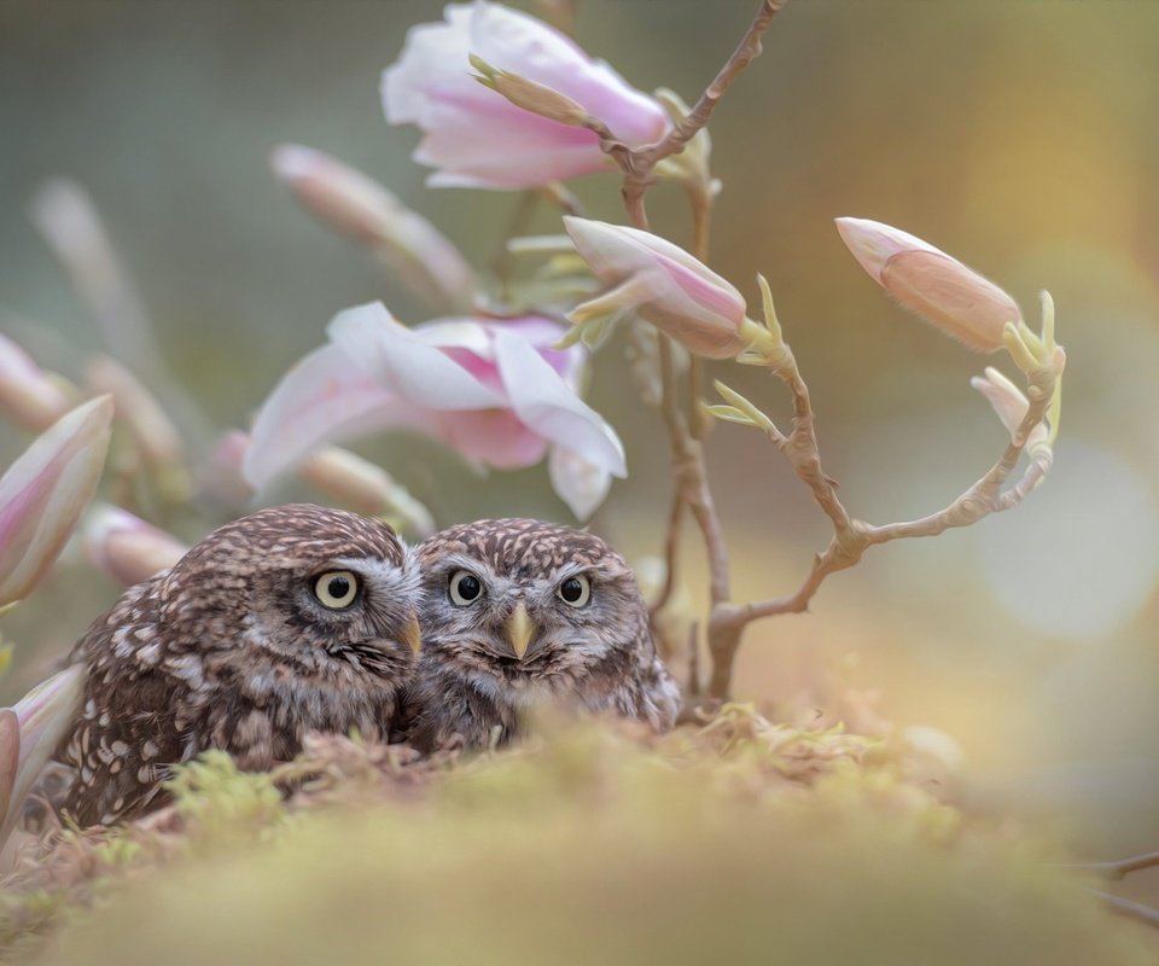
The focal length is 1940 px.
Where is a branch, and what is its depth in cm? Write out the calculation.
Pixel: (863, 531)
Endpoints: (714, 609), (1056, 387)
Size in the image = sqrt((1056 - 714)^2 + (609 - 387)^2) = 408 px
True size ≈ 14.1 cm
Depth = focal length * true size / size in the image = 1940 * 14.1 / 408 = 67.0 cm
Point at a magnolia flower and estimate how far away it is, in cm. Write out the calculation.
Pixel: (440, 397)
Endpoints: (277, 387), (610, 426)
Size in the image = sqrt((610 - 277)^2 + (426 - 387)^2) = 335 px
True size ≈ 13.4 cm
Depth = focal length * true size / size in the image = 1940 * 13.4 / 335 = 77.6 cm
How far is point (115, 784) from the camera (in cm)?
71.3
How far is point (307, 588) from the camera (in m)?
0.732
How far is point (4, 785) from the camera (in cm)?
67.4
